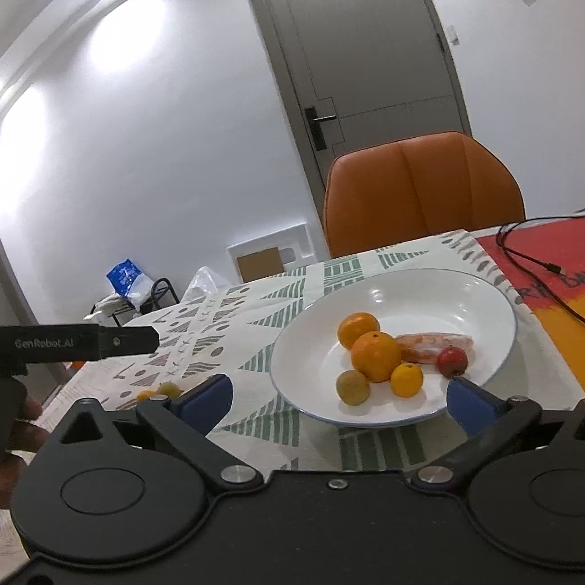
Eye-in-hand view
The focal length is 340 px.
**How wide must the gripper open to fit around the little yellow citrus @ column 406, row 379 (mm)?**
25 mm

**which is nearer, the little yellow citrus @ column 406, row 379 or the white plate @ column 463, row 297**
the little yellow citrus

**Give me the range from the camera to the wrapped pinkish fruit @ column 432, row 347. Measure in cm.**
25.7 cm

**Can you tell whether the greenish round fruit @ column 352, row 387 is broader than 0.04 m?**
no

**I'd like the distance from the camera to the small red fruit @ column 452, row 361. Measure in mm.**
234 mm

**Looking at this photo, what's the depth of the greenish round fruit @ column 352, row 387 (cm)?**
24.2 cm

